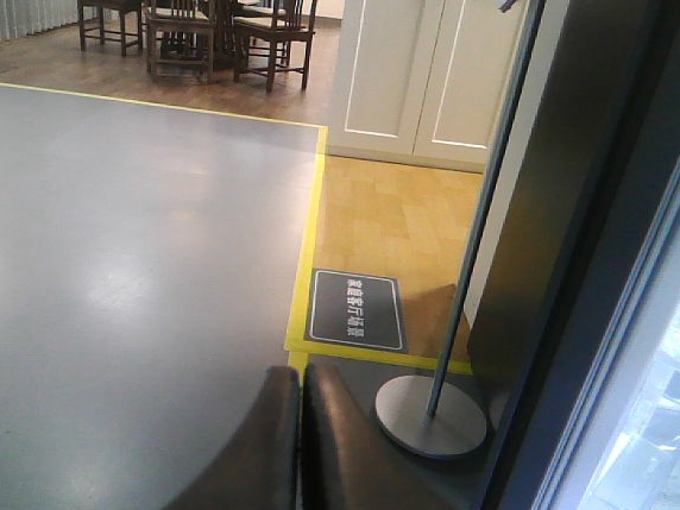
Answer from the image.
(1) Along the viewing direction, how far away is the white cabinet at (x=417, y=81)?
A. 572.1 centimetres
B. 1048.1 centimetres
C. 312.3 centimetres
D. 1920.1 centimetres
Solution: C
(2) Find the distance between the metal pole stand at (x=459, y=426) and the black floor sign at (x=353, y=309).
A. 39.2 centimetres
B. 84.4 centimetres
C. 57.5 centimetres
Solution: C
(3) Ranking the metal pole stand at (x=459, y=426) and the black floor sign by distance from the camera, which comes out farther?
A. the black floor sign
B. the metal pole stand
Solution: A
